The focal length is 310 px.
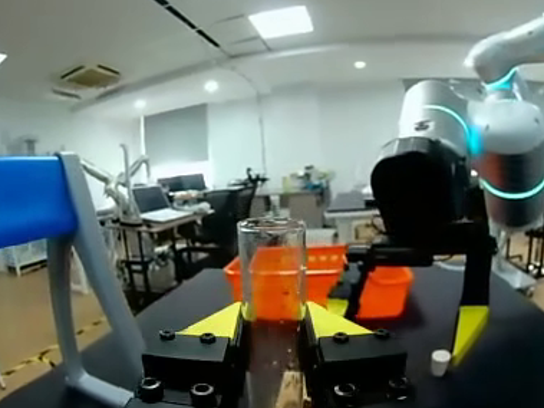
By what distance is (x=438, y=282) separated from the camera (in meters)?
0.526

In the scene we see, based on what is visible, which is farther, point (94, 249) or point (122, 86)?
point (122, 86)

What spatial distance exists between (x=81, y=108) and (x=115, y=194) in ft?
9.755

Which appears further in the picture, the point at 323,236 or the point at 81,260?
the point at 323,236

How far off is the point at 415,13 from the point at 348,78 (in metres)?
2.168

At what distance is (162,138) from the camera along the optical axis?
232.83 inches

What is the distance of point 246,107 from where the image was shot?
17.706 feet

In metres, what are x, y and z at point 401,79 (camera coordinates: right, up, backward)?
(2.260, 2.149, -4.672)

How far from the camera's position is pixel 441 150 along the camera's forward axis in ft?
0.696

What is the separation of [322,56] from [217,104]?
8.180 feet

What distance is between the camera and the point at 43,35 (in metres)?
2.047

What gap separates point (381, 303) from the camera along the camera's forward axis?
1.396ft

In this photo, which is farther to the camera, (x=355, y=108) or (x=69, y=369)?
(x=355, y=108)

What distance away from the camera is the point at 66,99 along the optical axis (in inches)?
157.42

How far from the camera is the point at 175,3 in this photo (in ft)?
7.315

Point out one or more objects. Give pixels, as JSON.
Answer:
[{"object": "upright test tube", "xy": [270, 277]}]

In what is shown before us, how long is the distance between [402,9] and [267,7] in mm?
1436

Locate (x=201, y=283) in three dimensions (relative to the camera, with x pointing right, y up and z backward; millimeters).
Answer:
(-158, -181, -663)
